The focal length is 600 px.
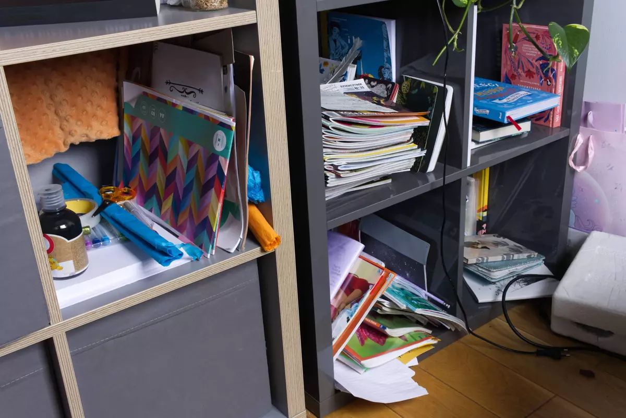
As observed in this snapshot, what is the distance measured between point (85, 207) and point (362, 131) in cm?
50

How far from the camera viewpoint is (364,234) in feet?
4.77

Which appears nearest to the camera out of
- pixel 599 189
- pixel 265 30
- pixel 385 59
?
pixel 265 30

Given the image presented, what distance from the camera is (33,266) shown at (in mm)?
763

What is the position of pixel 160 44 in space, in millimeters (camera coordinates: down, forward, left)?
(-284, 1034, 264)

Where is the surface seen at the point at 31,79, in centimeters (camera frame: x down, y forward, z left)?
(-21, 98, 46)

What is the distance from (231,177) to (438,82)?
19.2 inches

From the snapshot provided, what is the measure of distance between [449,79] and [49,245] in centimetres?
77

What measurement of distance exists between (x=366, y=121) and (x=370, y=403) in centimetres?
56

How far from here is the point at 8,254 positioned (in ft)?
2.42

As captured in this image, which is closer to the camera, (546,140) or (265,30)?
(265,30)

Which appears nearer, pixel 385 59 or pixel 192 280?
pixel 192 280

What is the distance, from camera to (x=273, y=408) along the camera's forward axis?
3.74 ft

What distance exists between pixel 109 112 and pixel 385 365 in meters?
0.74

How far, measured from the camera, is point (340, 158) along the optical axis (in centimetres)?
109

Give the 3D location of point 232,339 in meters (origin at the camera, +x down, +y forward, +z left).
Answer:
(0.22, 1.01, 0.14)

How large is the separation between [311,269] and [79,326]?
0.40 meters

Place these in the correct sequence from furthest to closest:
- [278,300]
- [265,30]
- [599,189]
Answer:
[599,189]
[278,300]
[265,30]

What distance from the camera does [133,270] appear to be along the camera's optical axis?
2.96ft

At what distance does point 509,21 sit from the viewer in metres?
1.20

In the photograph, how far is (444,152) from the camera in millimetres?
1232

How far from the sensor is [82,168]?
1.14 m
